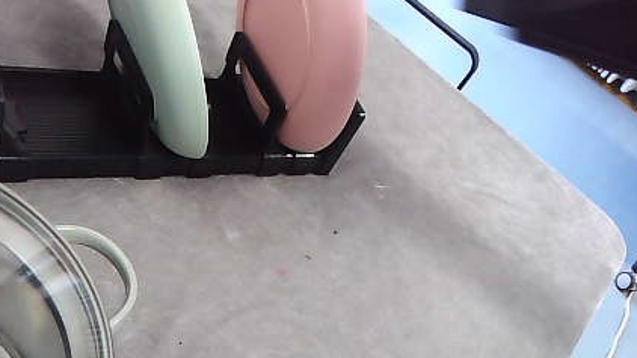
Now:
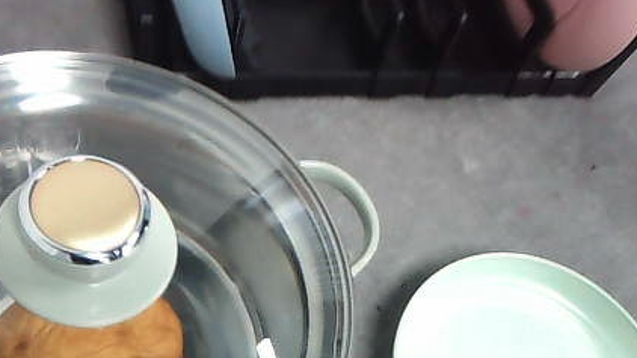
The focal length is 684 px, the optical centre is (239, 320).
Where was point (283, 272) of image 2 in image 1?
[48, 330]
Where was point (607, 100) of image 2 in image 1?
[342, 176]
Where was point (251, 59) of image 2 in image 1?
[17, 144]
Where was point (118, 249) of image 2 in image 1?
out of view
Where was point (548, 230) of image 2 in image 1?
[304, 286]
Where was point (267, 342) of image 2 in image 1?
out of view
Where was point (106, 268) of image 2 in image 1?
out of view
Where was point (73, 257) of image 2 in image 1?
out of view
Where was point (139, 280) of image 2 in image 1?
out of view
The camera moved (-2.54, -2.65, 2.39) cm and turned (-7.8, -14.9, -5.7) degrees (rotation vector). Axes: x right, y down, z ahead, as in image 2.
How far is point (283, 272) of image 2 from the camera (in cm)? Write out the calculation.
Match in image 1: (48, 330)
Lens distortion: small
Without the rotation = (48, 330) rotated by (7.8, 14.9, 5.7) degrees = (234, 228)
Shift in x = 234 - 283 = -49 px
Pixels from centre = 234 - 239 = -5 px
Depth = (focal length * move right - pixels from centre * move ahead) / shift = (684 * (-2.54) - (-5) * 2.39) / (-49) = (-1737.36 - (-11.95)) / (-49) = -1725.41 / (-49) = 35.2 cm
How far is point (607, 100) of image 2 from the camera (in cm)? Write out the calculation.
Match in image 1: (342, 176)
Lens distortion: small
Without the rotation = (342, 176) rotated by (7.8, 14.9, 5.7) degrees = (566, 80)
Shift in x = 566 - 607 = -41 px
Pixels from centre = 566 - 239 = 327 px
Depth = (focal length * move right - pixels from centre * move ahead) / shift = (684 * (-2.54) - 327 * 2.39) / (-41) = (-1737.36 - 781.53) / (-41) = -2518.89 / (-41) = 61.4 cm
